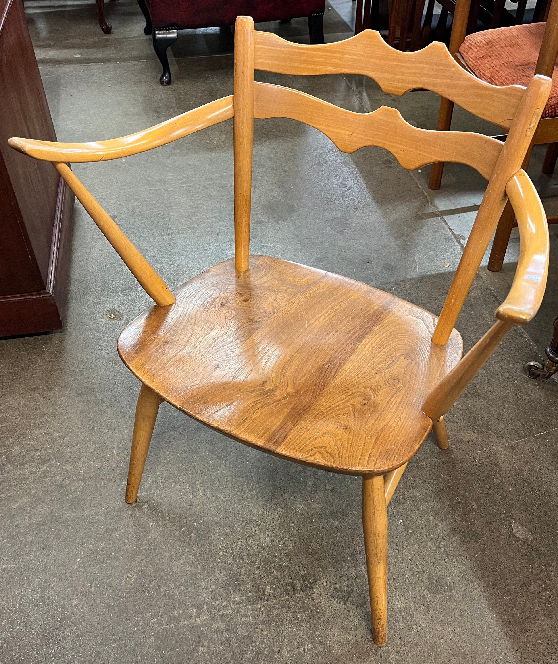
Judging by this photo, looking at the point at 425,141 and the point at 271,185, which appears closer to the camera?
the point at 425,141

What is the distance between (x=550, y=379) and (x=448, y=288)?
1.32 ft

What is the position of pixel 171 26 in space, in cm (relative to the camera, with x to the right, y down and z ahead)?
(-50, -142, 272)

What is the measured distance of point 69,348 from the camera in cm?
152

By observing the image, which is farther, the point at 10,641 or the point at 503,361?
the point at 503,361

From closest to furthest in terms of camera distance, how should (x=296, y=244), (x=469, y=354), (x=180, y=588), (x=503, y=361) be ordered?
1. (x=469, y=354)
2. (x=180, y=588)
3. (x=503, y=361)
4. (x=296, y=244)

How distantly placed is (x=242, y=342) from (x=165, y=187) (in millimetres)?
1349

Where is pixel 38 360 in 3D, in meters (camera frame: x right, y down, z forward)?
(-0.61, 0.07, 1.48)

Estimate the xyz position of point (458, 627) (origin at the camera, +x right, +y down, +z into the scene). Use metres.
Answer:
(0.31, 0.52, 1.02)

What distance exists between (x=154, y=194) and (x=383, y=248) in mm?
840

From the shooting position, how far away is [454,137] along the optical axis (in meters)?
0.86

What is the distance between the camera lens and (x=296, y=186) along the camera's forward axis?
6.97 ft

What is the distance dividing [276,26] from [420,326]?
302cm

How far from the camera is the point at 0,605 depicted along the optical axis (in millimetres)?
1044

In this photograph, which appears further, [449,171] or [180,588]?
[449,171]

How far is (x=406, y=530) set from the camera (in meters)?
1.15

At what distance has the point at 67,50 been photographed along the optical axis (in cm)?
309

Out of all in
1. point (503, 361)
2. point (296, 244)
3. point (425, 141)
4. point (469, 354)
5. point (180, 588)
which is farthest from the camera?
point (296, 244)

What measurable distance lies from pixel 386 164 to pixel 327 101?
0.45m

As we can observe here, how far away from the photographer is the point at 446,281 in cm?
173

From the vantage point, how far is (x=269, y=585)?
107cm

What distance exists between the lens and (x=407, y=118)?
8.02 feet

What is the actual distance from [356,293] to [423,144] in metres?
0.27
